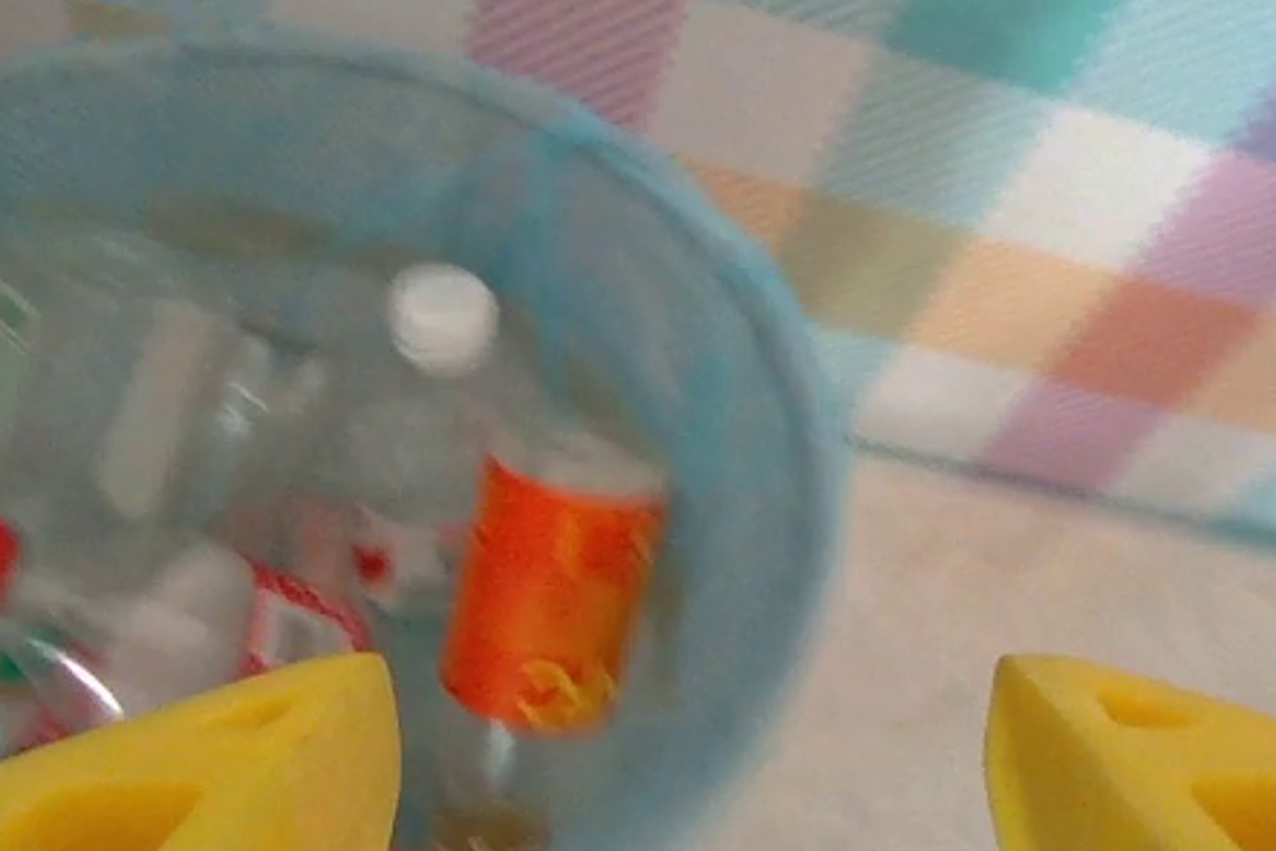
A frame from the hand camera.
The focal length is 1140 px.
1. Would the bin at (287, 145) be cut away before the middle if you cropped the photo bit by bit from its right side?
no
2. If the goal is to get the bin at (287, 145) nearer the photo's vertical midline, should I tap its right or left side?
left
